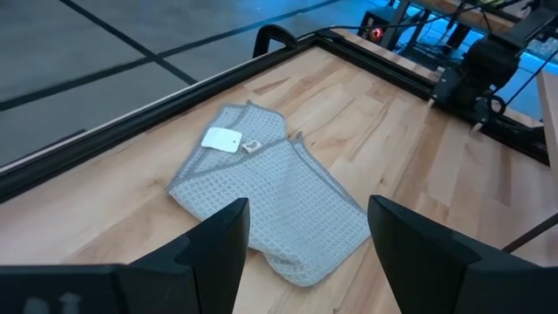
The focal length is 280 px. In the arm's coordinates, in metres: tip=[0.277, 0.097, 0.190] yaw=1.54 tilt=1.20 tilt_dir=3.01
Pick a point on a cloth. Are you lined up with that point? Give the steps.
Cloth: at (309, 225)
Where the gripper would land if it went straight down: below the picture
Error right in the picture ≈ 0.067 m
Error up in the picture ≈ 0.125 m
Picture right, in the arm's axes = (cos(yaw), sin(yaw)) = (cos(1.54), sin(1.54)) = (0.031, 1.000)
Picture up, in the arm's axes = (-sin(yaw), cos(yaw)) = (-1.000, 0.031)
Move = error right * picture right + error up * picture up = 0.067 * (0.031, 1.000) + 0.125 * (-1.000, 0.031) = (-0.123, 0.071) m
Goal = tip + move = (0.277, 0.097) + (-0.123, 0.071) = (0.154, 0.168) m
Distance to move = sqrt((-0.123)^2 + 0.071^2) = 0.142 m
Lined up (within 0.02 m)? 0.142 >= 0.02, so no
